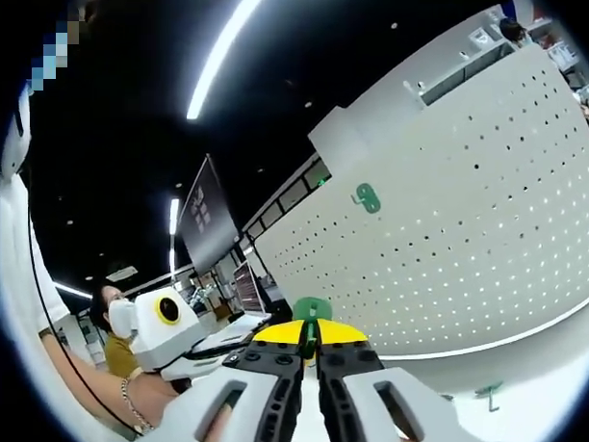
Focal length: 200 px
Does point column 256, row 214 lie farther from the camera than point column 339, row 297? Yes
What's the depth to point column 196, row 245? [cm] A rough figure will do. 94
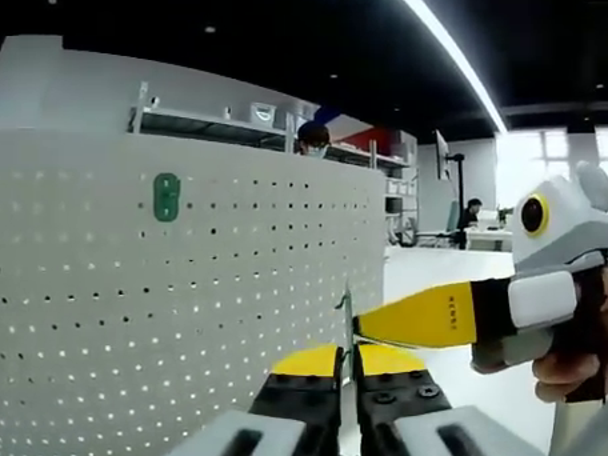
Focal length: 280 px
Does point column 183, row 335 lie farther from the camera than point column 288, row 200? No
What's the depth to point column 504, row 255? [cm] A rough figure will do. 143
